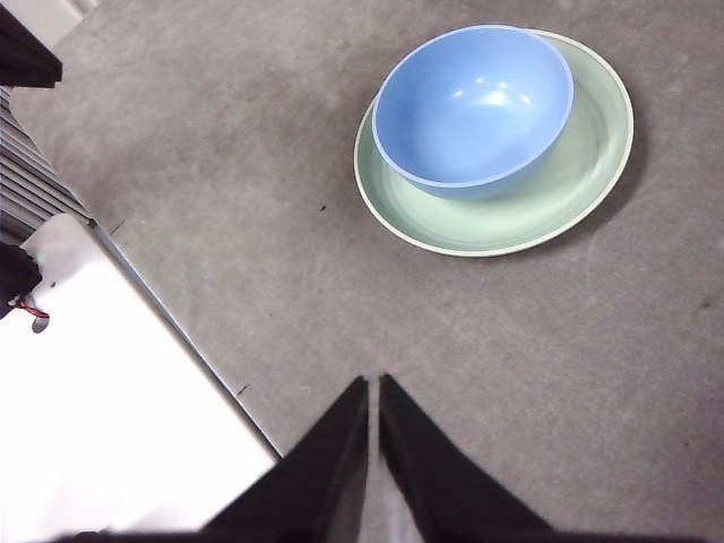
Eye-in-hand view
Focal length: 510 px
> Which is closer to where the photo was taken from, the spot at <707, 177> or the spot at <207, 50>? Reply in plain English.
The spot at <707, 177>.
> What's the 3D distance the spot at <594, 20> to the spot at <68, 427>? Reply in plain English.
It's about 53.7 centimetres.
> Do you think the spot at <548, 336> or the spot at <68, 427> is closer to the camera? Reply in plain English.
The spot at <548, 336>, it seems.
